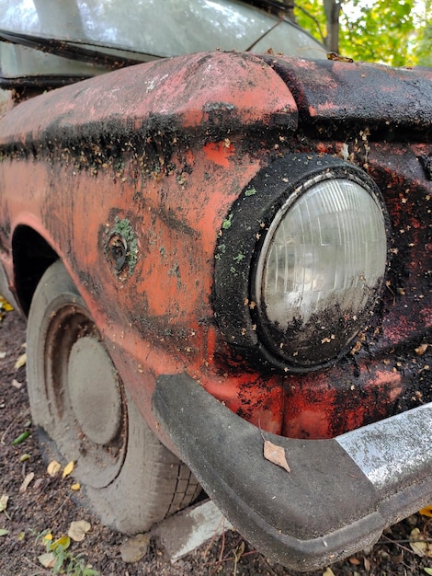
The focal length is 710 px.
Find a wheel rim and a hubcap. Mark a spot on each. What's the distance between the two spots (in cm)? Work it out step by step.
Wheel rim: at (84, 396), depth ~ 117.5 cm
Hubcap: at (94, 390), depth ~ 113.7 cm
Gap across the image ~ 2.7 cm
Depth gap = 117.5 - 113.7 = 3.8 cm
Straight-line distance = sqrt(gap across the image**2 + depth gap**2) = sqrt(2.7**2 + 3.8**2) = 4.7 cm
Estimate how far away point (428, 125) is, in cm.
88.4
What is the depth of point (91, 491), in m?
1.166
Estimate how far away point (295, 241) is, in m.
0.780
